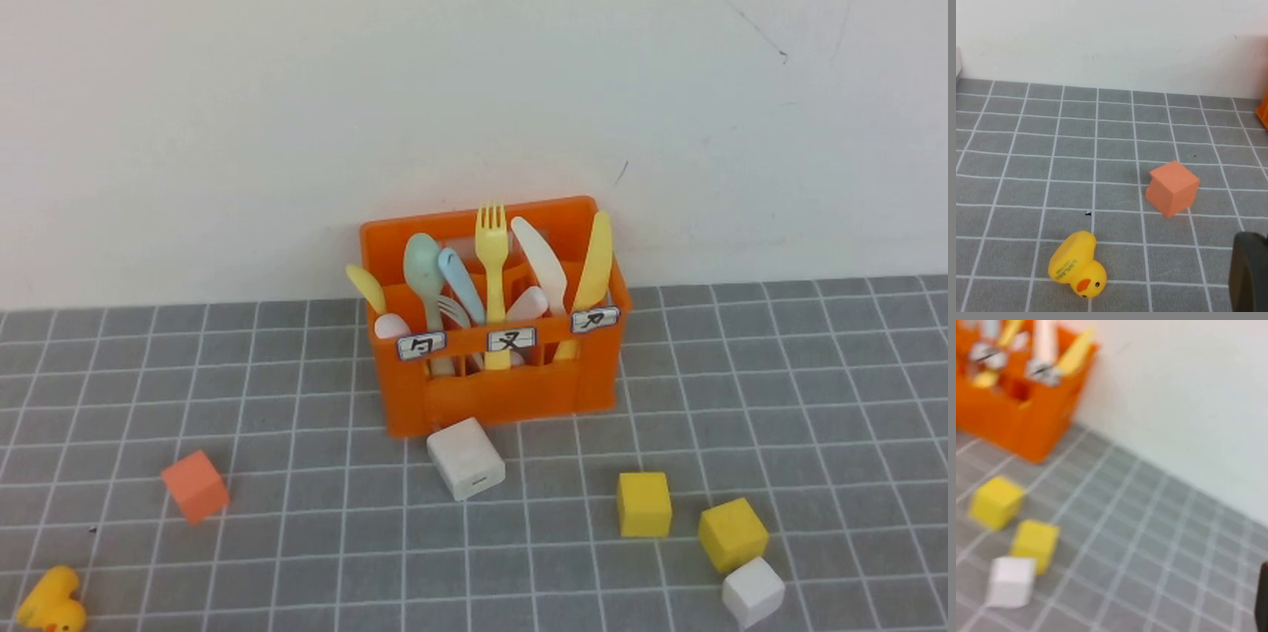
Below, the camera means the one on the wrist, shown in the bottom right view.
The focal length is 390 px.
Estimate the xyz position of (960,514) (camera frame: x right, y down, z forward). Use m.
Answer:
(-0.158, 0.041, 0.424)

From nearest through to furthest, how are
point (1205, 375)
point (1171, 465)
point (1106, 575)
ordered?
1. point (1106, 575)
2. point (1205, 375)
3. point (1171, 465)

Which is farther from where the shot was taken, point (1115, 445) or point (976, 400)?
point (1115, 445)

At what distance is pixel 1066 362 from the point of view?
48.2cm

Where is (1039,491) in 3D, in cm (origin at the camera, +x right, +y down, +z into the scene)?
(-8.9, 2.0, 49.2)

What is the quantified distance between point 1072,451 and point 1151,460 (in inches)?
5.18

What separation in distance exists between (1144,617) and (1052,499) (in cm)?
18.0

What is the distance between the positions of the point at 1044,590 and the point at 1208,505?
31.2 centimetres

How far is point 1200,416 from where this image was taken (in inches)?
22.45

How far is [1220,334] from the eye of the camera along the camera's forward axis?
511mm

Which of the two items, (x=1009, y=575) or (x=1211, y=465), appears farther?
(x=1211, y=465)

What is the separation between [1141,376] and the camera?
1.878 feet

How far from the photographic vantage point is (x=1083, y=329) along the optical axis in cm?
56.6

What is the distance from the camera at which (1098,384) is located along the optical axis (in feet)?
1.98

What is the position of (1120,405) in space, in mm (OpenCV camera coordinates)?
(13, -108, 606)

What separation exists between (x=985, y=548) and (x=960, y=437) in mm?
179

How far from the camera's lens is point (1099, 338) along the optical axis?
569mm

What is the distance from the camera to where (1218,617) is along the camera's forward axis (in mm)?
443

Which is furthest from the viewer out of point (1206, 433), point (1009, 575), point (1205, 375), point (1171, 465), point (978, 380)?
point (1171, 465)

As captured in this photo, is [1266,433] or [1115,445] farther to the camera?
[1115,445]

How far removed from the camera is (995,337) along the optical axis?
1.648ft

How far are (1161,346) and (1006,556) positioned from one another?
1.122ft

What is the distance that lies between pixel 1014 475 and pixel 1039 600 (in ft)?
0.58
